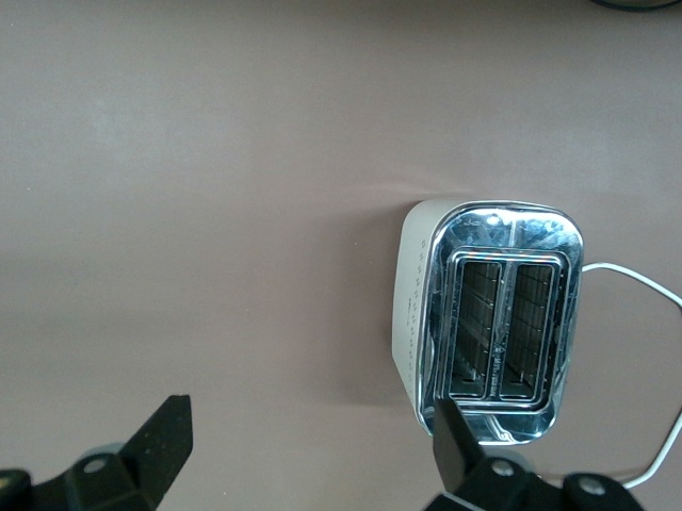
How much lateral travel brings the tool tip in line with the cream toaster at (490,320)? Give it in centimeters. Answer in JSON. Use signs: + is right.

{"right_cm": 16.1}

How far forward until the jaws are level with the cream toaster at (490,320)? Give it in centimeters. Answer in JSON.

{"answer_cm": 24.7}

